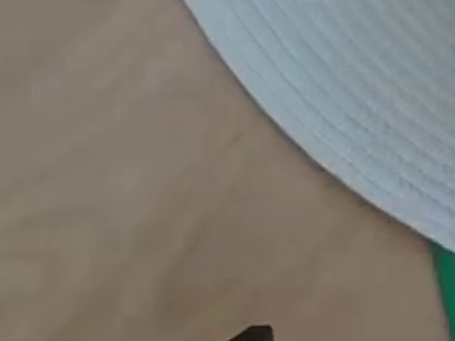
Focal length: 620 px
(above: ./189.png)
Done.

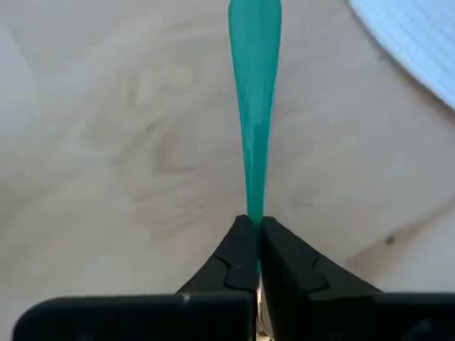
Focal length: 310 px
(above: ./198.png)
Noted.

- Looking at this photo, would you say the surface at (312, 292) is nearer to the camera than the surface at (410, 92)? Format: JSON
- {"result": true}
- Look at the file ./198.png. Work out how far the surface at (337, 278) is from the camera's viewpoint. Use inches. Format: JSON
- {"result_in": 2.5}
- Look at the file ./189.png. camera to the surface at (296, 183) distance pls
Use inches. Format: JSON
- {"result_in": 6.8}
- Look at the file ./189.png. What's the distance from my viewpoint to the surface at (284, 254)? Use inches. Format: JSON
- {"result_in": 6.7}
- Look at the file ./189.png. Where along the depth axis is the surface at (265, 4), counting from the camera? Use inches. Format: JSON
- {"result_in": 6.9}
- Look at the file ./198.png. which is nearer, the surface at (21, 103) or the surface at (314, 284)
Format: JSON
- {"result": "surface at (314, 284)"}
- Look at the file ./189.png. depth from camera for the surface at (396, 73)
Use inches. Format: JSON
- {"result_in": 6.9}
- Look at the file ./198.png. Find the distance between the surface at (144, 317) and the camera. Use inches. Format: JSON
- {"result_in": 1.4}
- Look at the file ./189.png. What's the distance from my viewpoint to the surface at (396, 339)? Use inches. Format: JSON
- {"result_in": 6.7}
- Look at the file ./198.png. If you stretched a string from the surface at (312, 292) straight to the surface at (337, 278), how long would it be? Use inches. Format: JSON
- {"result_in": 0.3}
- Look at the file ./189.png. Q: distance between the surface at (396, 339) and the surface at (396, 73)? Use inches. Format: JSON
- {"result_in": 3.0}
